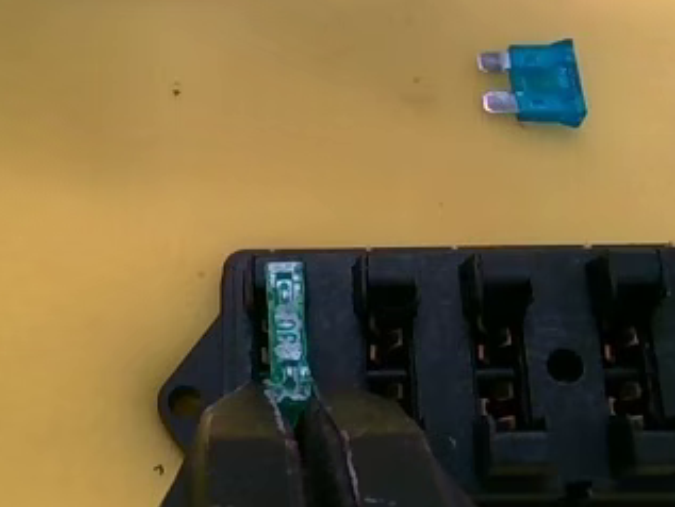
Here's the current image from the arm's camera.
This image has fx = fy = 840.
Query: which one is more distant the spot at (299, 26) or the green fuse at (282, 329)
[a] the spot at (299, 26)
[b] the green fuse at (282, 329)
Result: [a]
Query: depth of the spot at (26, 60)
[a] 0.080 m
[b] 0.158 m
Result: [b]
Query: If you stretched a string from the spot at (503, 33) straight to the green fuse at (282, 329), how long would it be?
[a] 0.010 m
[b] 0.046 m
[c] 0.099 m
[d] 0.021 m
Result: [c]
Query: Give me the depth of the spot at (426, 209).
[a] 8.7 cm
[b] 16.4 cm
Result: [b]
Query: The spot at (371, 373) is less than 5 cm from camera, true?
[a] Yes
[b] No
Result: [b]
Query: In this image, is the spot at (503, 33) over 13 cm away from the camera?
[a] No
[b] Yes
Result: [b]
